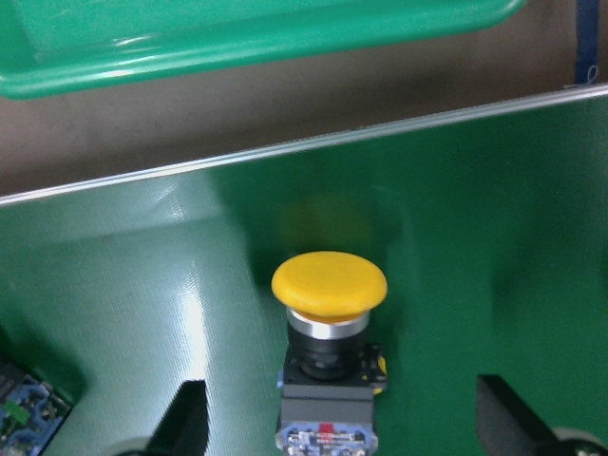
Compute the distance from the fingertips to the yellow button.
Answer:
around 1.5 in
